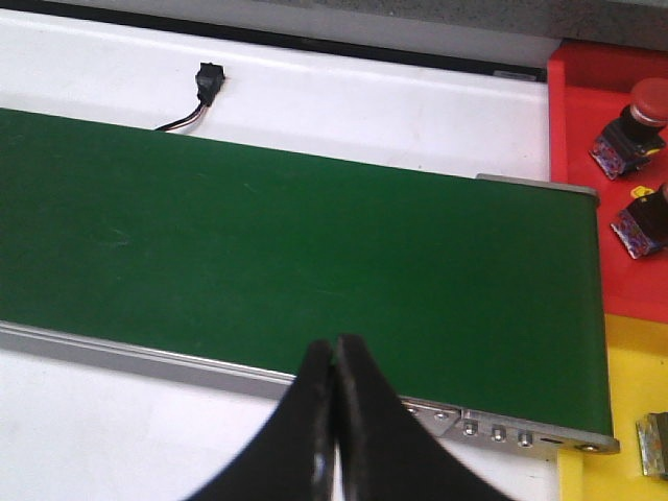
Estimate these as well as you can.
1. What about the red cap at <649, 99>, within 30 inches of the jaw tips?
a: Yes b: No
a
2. How far is the red tray at <586, 136> beyond where the jaws currently end, along the gripper axis?
a: 21 inches b: 14 inches c: 34 inches d: 53 inches
b
3. State whether the red tray at <586, 136> appears left or right of the gripper.
a: right b: left
a
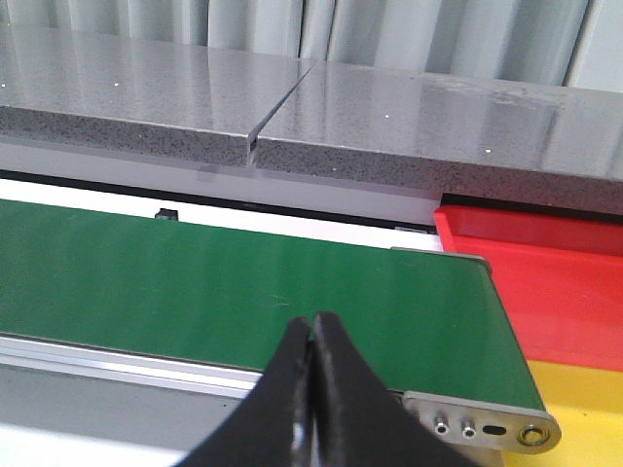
4. What about the metal end bracket at <487, 427>, within 10 inches of the jaw tips?
a: Yes b: No
a
5. How far is the yellow tray at <585, 418> beyond where the jaws currently end, along the gripper axis?
a: 13 inches b: 9 inches c: 5 inches d: 7 inches
d
6. State whether the red tray at <546, 282> appears left or right of the gripper.
a: left b: right
b
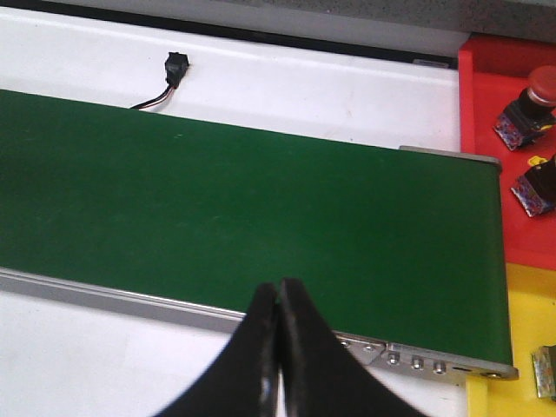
7. What about the red tray at <512, 233>, within 9 inches of the jaw tips?
a: No b: Yes
a
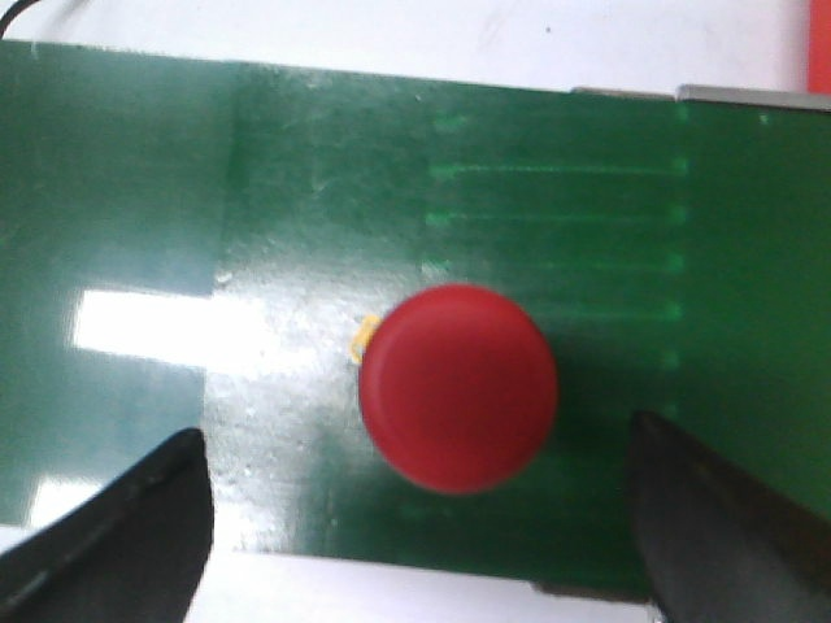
8. What about the red button, within 0.4 inches of the jaw tips?
a: No b: Yes
a
